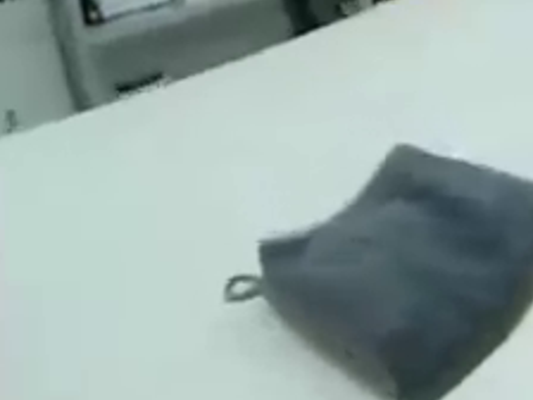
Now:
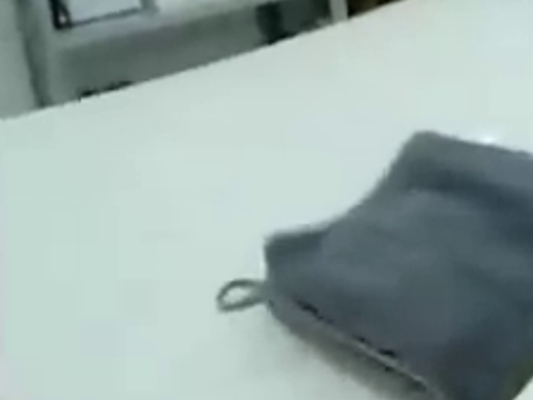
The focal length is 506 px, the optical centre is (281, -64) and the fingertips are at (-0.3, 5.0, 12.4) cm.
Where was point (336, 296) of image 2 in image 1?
[319, 294]
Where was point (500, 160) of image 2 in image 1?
[467, 175]
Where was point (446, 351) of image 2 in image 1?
[396, 341]
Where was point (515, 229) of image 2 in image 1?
[472, 236]
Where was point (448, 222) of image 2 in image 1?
[417, 230]
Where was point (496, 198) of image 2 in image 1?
[459, 209]
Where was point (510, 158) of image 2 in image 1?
[475, 173]
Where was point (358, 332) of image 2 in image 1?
[334, 326]
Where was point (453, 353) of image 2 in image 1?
[403, 342]
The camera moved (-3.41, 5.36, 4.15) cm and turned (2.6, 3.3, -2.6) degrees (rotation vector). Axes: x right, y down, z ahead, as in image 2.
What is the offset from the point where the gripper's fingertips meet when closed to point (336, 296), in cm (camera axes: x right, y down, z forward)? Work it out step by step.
Same point in image 1: (319, 294)
Lens distortion: too large to triangulate
Depth by eye ≈ 21.9 cm
Right of the camera ≈ 2.9 cm
Down from the camera ≈ 19.2 cm
From the fingertips = (right, down, depth) - fingertips = (2.9, 19.2, 21.9) - (-0.3, 5.0, 12.4) = (3.2, 14.2, 9.5) cm
Between the fingers? no
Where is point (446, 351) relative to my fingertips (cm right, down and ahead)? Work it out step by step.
Same point in image 1: (396, 341)
Lens distortion: too large to triangulate
Depth by eye ≈ 16.6 cm
Right of the camera ≈ 7.6 cm
Down from the camera ≈ 19.3 cm
From the fingertips = (right, down, depth) - fingertips = (7.6, 19.3, 16.6) - (-0.3, 5.0, 12.4) = (7.9, 14.3, 4.2) cm
Between the fingers? no
